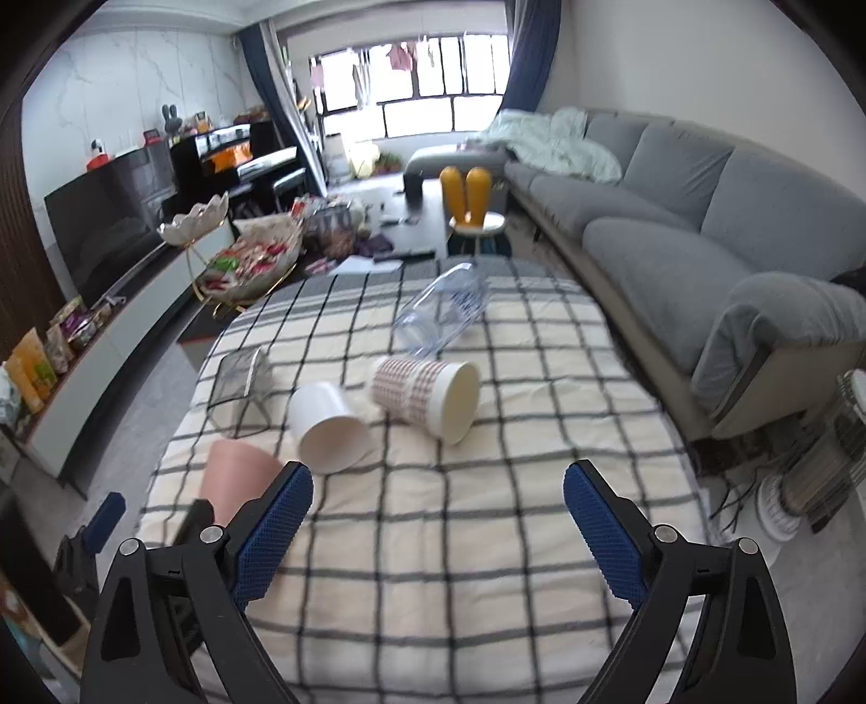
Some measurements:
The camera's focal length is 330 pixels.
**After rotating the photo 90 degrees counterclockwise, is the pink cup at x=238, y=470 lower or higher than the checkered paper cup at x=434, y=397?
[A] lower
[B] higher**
A

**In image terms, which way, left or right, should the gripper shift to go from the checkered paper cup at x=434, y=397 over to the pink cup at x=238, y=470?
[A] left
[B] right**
A

